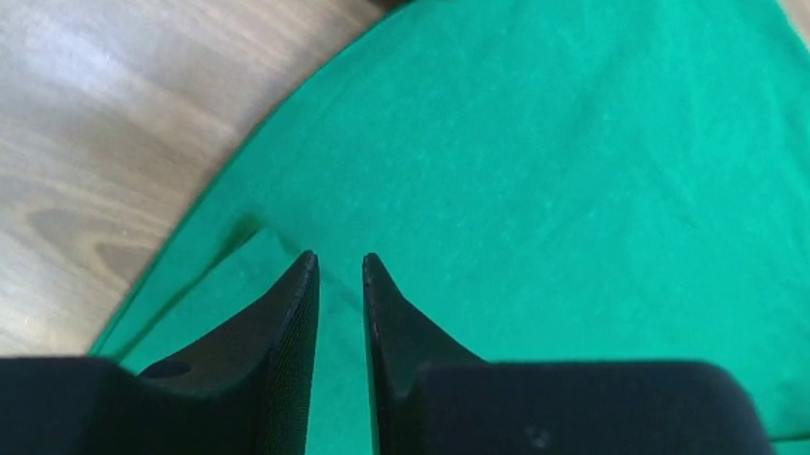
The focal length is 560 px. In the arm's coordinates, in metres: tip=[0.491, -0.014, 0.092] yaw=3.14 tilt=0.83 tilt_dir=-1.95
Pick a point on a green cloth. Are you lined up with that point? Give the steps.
Green cloth: pixel (566, 147)
Where the gripper would land if it went straight down: (277, 226)
Gap right in the image ≈ 0.136 m
Gap up in the image ≈ 0.028 m
Image right, in the arm's axes = (cos(yaw), sin(yaw)) = (cos(3.14), sin(3.14)) = (-1.000, 0.002)
Image up, in the arm's axes = (-sin(yaw), cos(yaw)) = (-0.002, -1.000)
Move = gap right * image right + gap up * image up = 0.136 * (-1.000, 0.002) + 0.028 * (-0.002, -1.000) = (-0.136, -0.028) m
Goal = tip + move = (0.491, -0.014) + (-0.136, -0.028) = (0.355, -0.042) m
Length of the move = sqrt((-0.136)^2 + (-0.028)^2) = 0.139 m
Lined up (within 0.02 m)? 0.139 >= 0.02, so no
